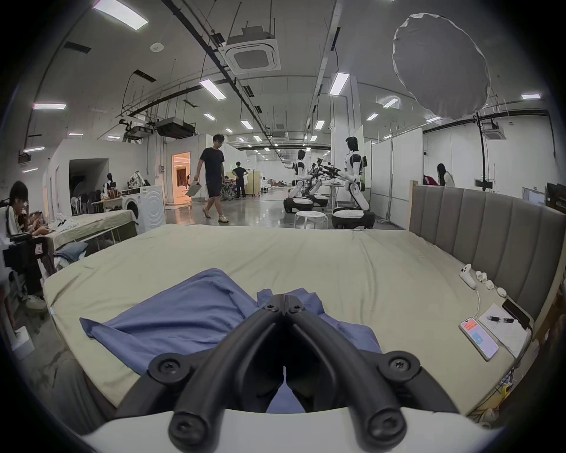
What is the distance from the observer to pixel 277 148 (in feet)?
25.074

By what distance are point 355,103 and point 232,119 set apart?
6.082 m

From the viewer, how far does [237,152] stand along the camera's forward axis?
767.6cm

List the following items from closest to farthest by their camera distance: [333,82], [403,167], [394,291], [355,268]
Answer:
[394,291] → [355,268] → [403,167] → [333,82]

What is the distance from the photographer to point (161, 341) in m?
0.228

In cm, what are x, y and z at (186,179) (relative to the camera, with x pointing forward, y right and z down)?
(707.5, -469.1, -228.2)

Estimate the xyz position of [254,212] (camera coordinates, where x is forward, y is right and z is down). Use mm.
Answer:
(4465, -773, -395)

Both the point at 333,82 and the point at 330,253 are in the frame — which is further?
the point at 333,82

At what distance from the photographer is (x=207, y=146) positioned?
6.467m

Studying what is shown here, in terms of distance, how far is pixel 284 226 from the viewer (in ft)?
9.998

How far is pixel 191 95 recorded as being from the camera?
5488 millimetres

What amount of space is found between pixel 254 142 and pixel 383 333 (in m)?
9.097

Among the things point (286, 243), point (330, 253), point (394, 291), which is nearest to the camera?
point (394, 291)

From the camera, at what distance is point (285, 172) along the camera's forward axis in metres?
7.842

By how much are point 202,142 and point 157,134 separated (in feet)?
7.618

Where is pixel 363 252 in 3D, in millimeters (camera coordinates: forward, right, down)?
(703, 367, 117)

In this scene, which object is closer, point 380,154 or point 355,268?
point 355,268

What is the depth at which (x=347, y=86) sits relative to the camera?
4.707 metres

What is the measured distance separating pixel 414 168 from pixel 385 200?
3.881ft

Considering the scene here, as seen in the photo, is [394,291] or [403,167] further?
[403,167]

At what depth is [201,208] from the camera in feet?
17.675

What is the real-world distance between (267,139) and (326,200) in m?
5.115

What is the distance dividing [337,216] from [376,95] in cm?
703.8
